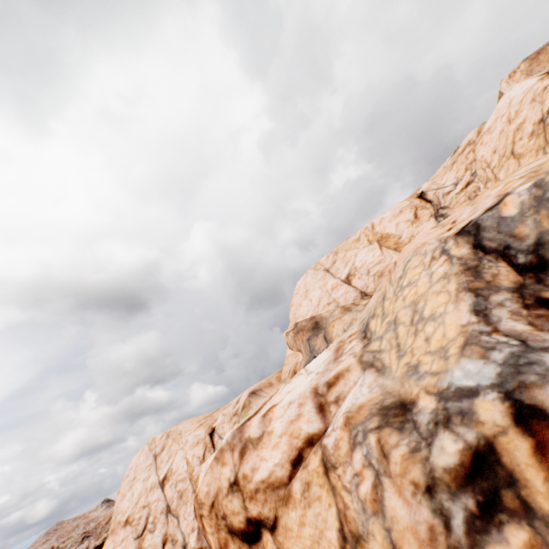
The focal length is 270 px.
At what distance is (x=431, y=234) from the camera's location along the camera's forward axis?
46.8 ft

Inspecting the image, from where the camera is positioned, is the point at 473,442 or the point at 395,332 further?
the point at 395,332

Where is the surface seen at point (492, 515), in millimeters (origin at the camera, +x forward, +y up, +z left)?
(6848, -6024, -5446)

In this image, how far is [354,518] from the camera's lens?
927 cm

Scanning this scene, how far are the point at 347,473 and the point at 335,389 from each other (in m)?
3.29

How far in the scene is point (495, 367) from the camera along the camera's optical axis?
774 cm

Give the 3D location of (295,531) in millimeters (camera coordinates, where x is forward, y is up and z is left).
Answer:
(10750, -10061, -823)

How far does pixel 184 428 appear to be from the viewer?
130 ft

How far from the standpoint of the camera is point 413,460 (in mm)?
8250

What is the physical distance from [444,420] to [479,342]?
2.58 metres

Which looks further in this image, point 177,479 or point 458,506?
point 177,479

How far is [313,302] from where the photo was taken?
38.3 m

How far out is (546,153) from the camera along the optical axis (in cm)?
1452

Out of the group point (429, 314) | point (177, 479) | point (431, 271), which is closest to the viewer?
point (429, 314)

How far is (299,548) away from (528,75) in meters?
43.2

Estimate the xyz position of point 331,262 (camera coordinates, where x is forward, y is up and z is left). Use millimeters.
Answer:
(40562, 1711, -8429)

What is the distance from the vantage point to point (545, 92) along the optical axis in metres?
14.8

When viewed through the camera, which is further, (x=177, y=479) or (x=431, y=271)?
(x=177, y=479)

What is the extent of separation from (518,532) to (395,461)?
290 cm

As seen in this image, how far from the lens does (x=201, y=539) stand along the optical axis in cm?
1836

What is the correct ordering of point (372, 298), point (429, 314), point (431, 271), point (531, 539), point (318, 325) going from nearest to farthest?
point (531, 539) < point (429, 314) < point (431, 271) < point (372, 298) < point (318, 325)

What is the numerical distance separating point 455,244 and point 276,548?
1439 cm

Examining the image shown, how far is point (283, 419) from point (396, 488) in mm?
5607
